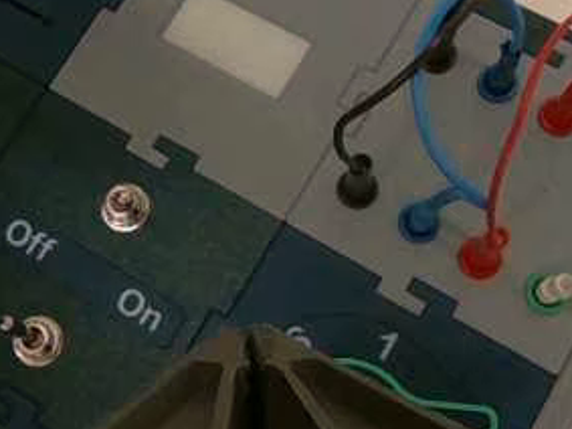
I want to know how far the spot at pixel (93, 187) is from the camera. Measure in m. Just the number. 0.294
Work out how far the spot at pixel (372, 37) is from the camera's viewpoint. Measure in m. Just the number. 0.308
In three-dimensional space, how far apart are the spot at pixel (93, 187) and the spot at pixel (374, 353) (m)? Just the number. 0.110
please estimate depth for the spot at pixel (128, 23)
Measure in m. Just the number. 0.310
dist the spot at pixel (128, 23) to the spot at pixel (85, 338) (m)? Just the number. 0.115
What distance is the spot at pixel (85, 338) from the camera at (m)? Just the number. 0.281
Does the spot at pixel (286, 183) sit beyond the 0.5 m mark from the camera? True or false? false
